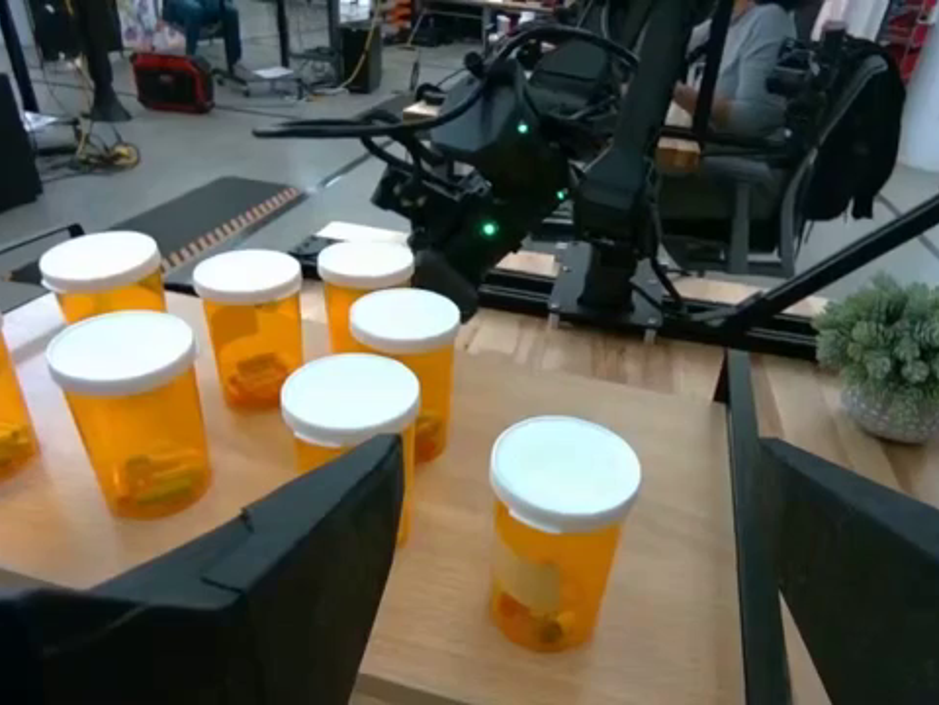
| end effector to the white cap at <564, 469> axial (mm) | 69 |
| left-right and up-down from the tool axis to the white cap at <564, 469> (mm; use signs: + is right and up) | [-1, -40] |
